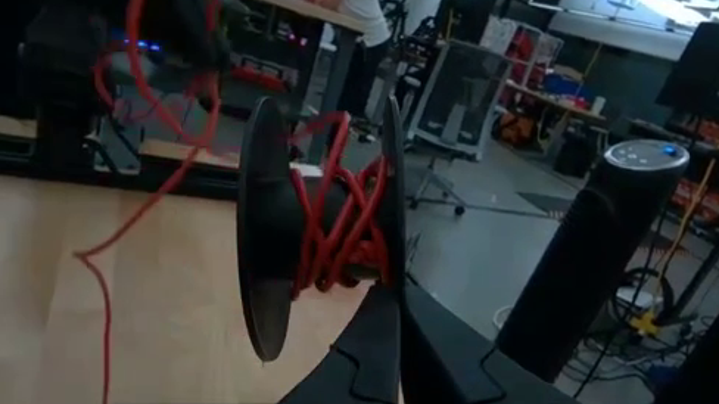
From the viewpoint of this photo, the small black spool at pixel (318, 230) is 12 cm away.
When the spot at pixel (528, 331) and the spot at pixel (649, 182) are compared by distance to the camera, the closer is the spot at pixel (649, 182).
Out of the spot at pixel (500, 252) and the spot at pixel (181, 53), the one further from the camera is the spot at pixel (500, 252).
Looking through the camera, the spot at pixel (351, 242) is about 11 cm away.
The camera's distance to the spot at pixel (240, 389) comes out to 35 cm.
